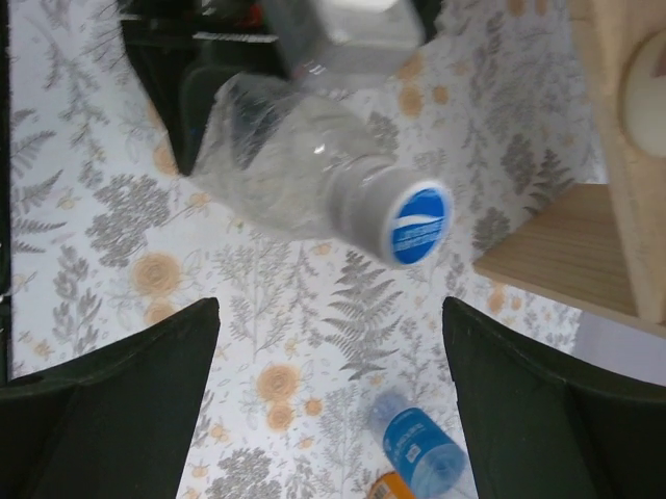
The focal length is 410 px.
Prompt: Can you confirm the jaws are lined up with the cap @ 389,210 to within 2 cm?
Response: Nope

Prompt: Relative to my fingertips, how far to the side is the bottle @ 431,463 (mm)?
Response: right: 97

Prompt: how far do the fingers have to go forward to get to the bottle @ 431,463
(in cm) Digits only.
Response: 1.7

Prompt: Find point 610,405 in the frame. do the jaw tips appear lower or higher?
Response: Higher

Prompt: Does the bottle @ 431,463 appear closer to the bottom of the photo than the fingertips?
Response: Yep

